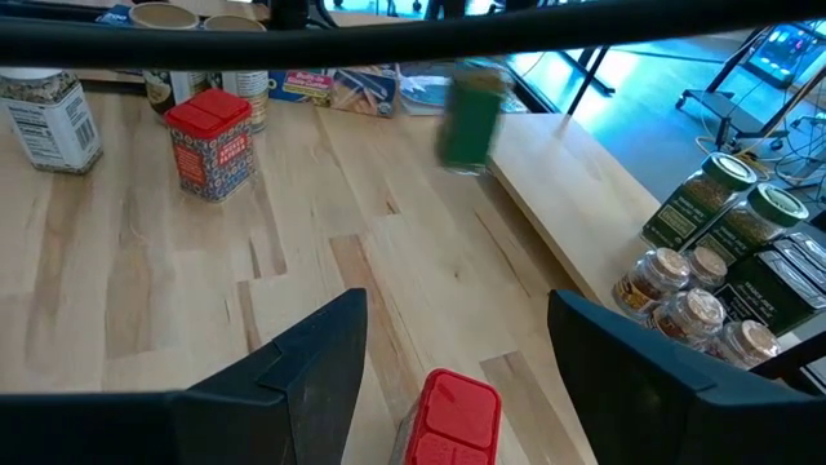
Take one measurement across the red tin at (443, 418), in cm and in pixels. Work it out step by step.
Physical span ~ 5.1 cm
Opposite edges: (411, 415), (499, 424)
Span in pixels = sqrt((499 - 411)**2 + (424 - 415)**2) = 88 px
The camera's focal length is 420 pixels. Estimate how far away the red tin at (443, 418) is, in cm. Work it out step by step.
Depth = focal length * physical span / span in pixels = 420 * 5.1 / 88 = 24.3 cm
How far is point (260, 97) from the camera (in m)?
0.456
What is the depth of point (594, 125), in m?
2.632
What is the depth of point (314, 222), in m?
0.415
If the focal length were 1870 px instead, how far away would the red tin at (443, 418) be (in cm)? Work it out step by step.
Depth = focal length * physical span / span in pixels = 1870 * 5.1 / 88 = 108.4 cm
